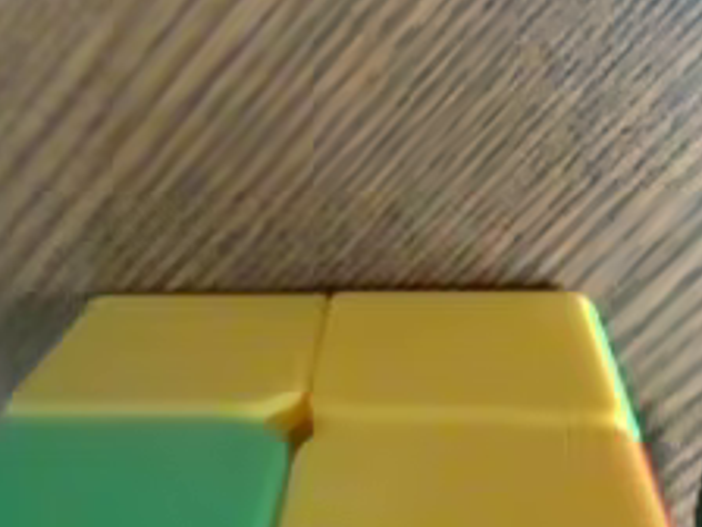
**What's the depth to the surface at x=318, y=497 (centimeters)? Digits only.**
7.1

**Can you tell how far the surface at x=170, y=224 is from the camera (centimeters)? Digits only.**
10.0

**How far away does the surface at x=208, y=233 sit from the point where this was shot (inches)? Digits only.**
3.9

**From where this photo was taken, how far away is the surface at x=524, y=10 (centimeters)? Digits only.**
9.0

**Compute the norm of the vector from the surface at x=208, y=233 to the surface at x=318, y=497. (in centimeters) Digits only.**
3.7

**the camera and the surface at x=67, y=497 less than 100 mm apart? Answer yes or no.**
Yes.

